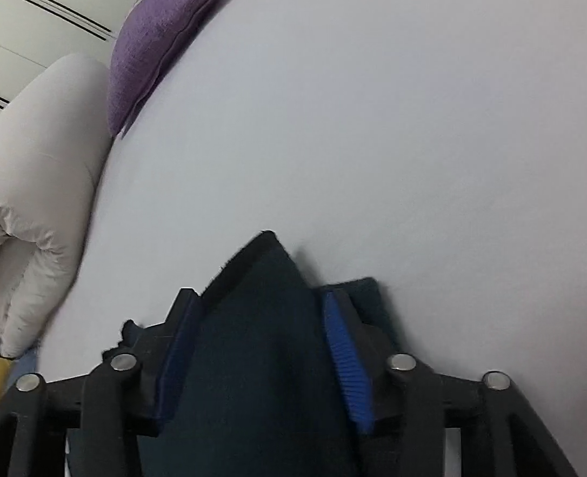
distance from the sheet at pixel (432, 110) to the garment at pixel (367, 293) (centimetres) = 9.1
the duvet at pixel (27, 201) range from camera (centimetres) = 43.7
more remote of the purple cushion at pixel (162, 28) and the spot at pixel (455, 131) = purple cushion at pixel (162, 28)
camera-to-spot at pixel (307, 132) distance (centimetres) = 20.2
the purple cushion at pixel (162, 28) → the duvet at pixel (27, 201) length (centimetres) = 37.3
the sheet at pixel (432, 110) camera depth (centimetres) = 14.2
